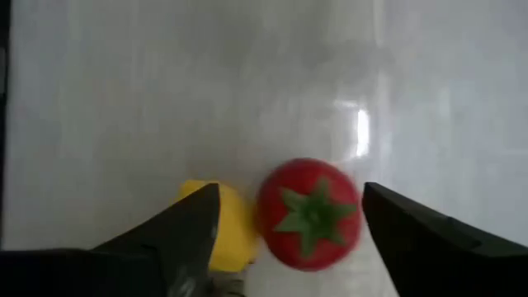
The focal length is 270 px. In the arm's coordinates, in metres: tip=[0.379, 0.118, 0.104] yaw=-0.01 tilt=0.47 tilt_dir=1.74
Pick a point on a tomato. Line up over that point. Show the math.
Tomato: at (309, 215)
Where the gripper would land: (292, 191)
Offset right in the image ≈ 0.009 m
Offset up in the image ≈ -0.012 m
Image right, in the arm's axes = (cos(yaw), sin(yaw)) = (cos(-0.01), sin(-0.01)) = (1.000, -0.010)
Image up, in the arm's axes = (-sin(yaw), cos(yaw)) = (0.010, 1.000)
Move = offset right × image right + offset up × image up = 0.009 × (1.000, -0.010) + (-0.012) × (0.010, 1.000) = (0.009, -0.012) m
Goal = tip + move = (0.379, 0.118) + (0.009, -0.012) = (0.388, 0.106) m
Distance to move = √(0.009² + (-0.012)²) = 0.015 m
Lined up before moving (within 0.02 m)? 0.015 < 0.02, so yes
